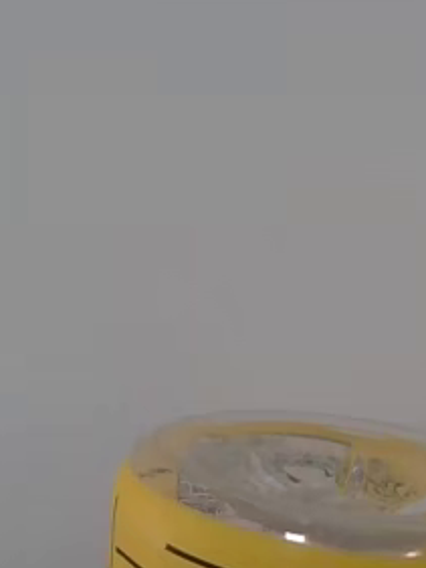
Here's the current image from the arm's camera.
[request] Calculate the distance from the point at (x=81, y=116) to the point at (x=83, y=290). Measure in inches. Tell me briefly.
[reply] About 2.5 inches apart.
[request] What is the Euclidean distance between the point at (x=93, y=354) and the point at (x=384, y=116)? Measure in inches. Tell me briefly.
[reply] Estimated: 5.3 inches.
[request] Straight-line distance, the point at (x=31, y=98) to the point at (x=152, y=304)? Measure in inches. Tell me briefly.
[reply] Straight line: 3.6 inches.
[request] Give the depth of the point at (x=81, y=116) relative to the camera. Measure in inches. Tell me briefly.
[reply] Around 11.8 inches.
